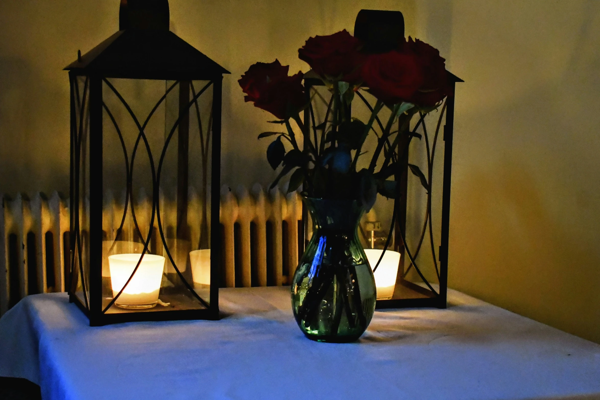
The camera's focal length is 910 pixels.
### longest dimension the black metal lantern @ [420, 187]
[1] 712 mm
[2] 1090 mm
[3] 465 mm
3

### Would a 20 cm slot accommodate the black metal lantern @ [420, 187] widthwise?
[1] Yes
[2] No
2

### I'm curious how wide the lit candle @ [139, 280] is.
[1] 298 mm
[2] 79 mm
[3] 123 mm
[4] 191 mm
2

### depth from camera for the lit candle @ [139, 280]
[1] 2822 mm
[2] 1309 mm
2

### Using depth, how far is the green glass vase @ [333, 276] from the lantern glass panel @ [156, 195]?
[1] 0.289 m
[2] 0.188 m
1

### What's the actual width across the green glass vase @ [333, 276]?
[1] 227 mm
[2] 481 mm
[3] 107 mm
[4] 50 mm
3

